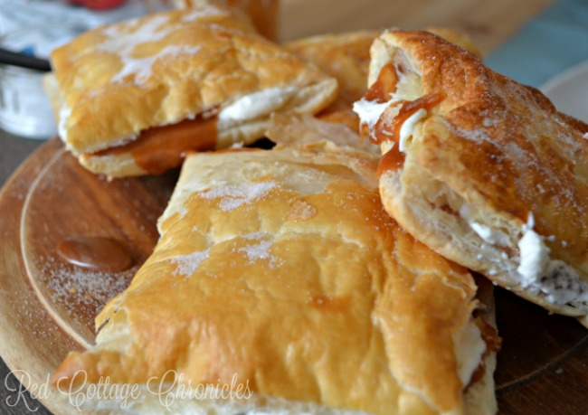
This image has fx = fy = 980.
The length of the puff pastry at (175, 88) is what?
99 mm
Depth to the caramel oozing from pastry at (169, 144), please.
345 mm
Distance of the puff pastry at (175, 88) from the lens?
341 mm
